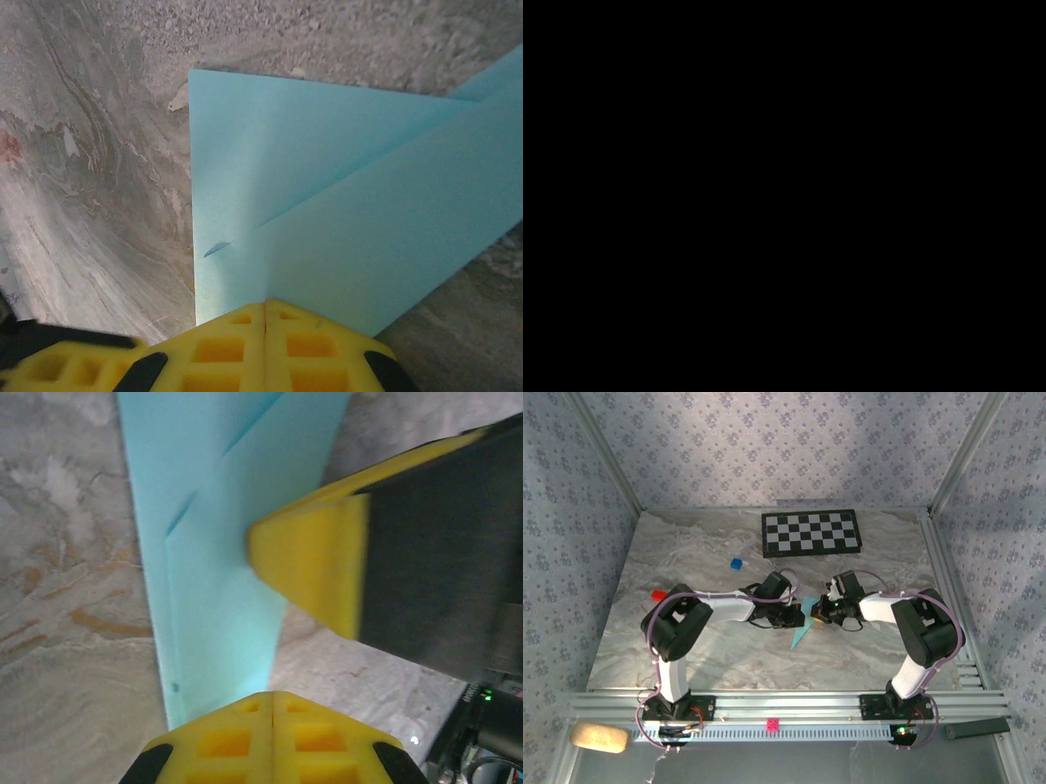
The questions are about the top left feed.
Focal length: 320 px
Needed: the hand-frame displacement taking the fingertips to the paper seen at (343, 204).
A: right by 0.016 meters, then up by 0.042 meters, then back by 0.009 meters B: right by 0.016 meters, then down by 0.042 meters, then back by 0.009 meters
Answer:
A
